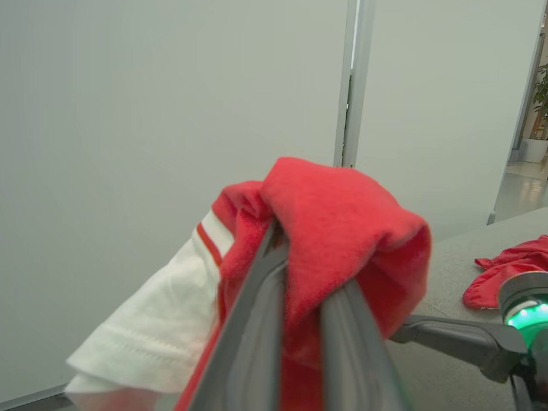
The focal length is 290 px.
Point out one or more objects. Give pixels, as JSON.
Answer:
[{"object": "fabric", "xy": [338, 219]}]

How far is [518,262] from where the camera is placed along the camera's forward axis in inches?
17.66

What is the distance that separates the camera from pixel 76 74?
45.0 centimetres

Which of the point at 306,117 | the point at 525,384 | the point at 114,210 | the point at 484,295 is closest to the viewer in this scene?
the point at 525,384

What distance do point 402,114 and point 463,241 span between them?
39.9 centimetres

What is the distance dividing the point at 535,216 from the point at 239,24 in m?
1.074

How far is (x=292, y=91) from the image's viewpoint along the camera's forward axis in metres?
0.641

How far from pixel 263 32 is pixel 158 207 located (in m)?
0.409

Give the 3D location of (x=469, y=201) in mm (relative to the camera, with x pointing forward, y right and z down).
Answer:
(1151, 823, -17)

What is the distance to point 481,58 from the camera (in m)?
0.912

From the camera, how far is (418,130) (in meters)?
0.874

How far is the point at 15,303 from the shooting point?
1.688ft

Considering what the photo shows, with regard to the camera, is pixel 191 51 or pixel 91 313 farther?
pixel 91 313

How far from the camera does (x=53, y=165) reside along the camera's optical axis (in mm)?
478

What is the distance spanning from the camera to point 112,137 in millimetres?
505

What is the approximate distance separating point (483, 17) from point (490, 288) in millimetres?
925

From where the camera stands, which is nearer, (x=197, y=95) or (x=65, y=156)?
(x=65, y=156)

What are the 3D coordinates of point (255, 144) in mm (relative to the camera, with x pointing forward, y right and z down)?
(637, -39, -137)
